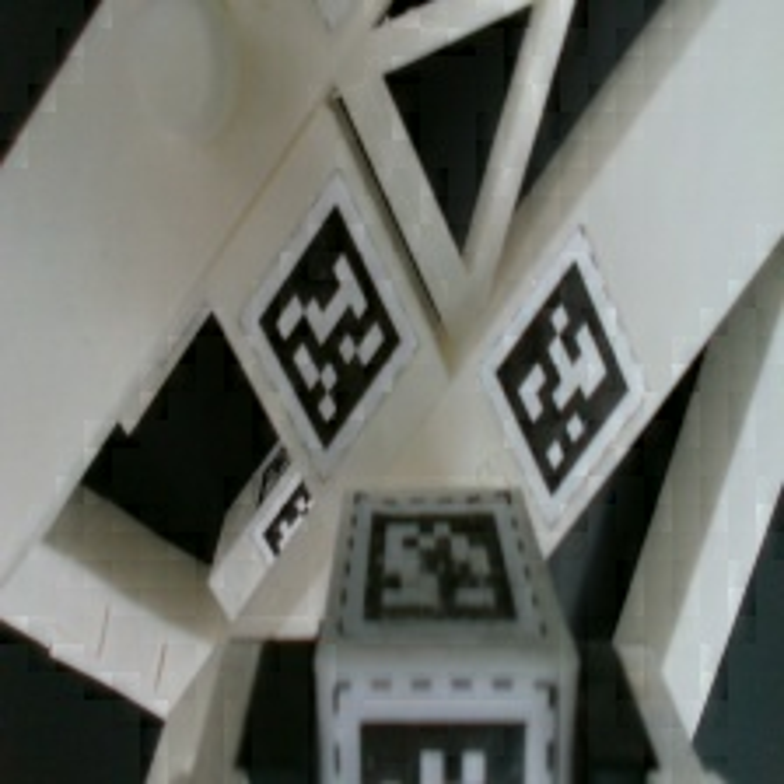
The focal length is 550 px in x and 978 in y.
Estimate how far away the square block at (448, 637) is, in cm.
6.3
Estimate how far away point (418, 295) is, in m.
0.11
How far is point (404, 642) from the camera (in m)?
0.06
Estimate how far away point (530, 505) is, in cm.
11.4
